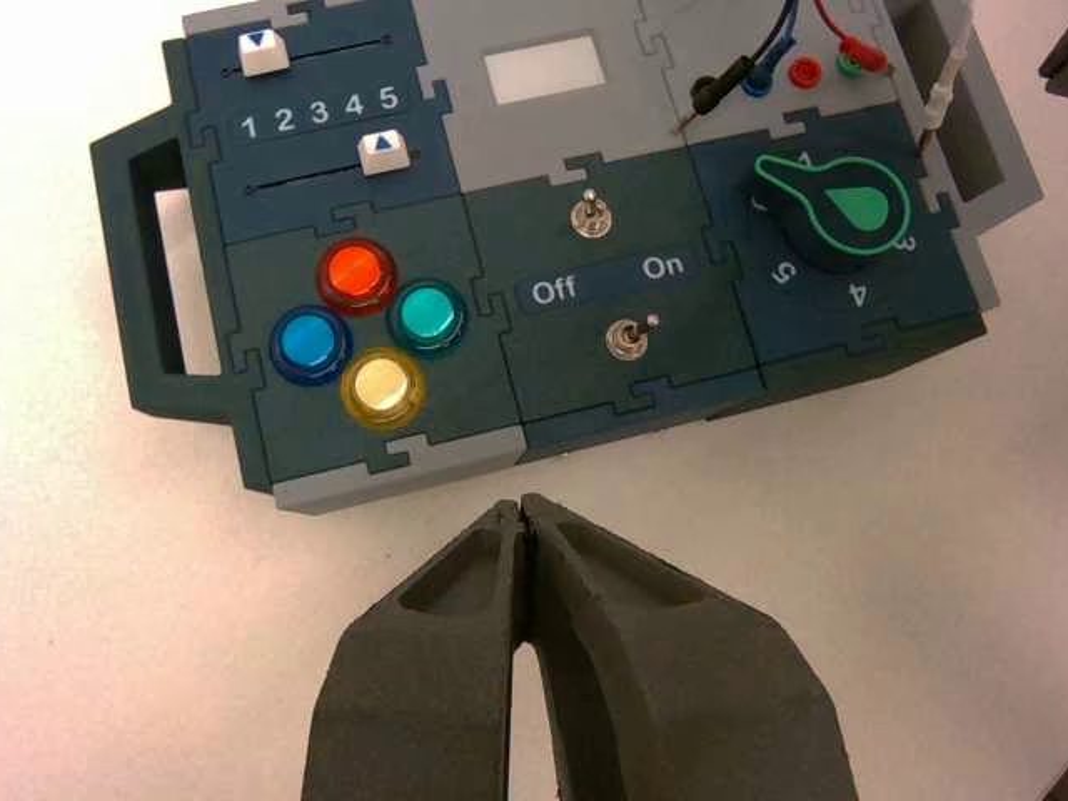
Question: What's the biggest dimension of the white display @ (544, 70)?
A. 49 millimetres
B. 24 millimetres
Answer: A

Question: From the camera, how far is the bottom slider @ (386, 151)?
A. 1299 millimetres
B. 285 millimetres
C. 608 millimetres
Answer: B

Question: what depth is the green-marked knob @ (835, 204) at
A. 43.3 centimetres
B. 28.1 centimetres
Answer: B

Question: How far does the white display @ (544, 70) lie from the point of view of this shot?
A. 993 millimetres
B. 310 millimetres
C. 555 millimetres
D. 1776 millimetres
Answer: B

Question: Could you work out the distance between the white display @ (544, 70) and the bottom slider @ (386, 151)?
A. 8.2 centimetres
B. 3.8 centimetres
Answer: A

